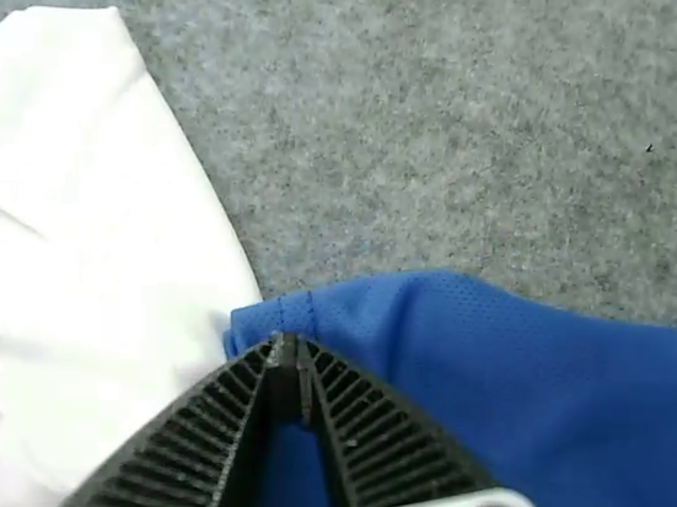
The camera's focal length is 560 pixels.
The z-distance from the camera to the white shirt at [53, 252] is 5.4 in.
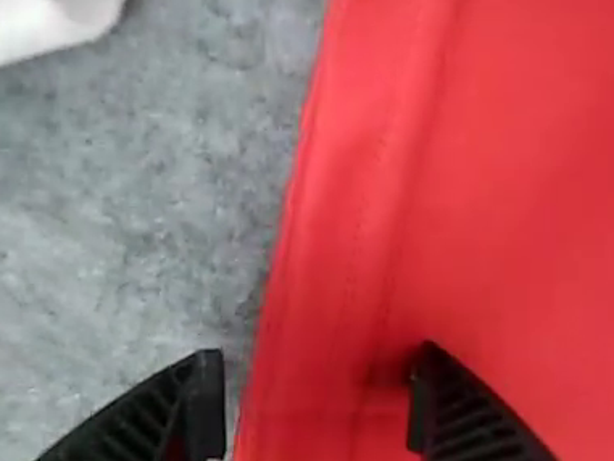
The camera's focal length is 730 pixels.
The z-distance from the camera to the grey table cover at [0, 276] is 4.8 in.
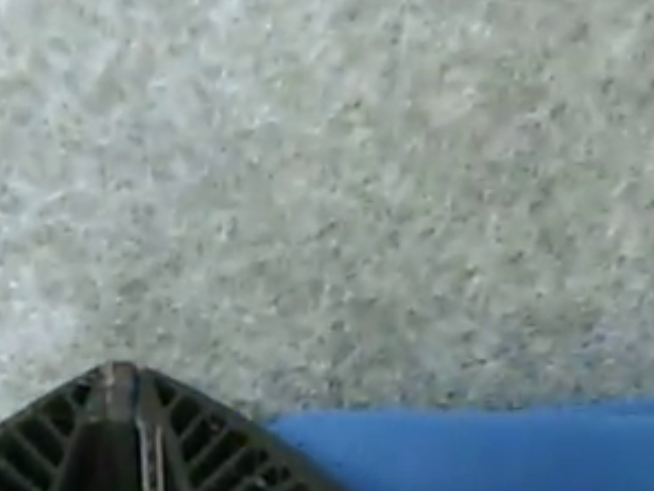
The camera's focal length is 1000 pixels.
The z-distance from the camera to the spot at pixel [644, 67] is 5.3 in.
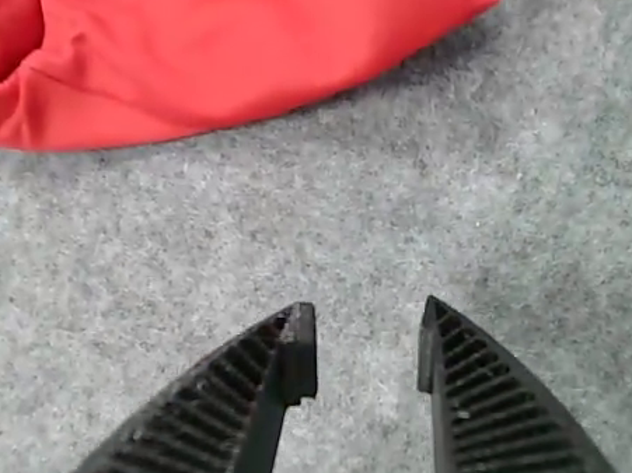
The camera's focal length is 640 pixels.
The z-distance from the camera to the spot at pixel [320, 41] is 6.3 in.
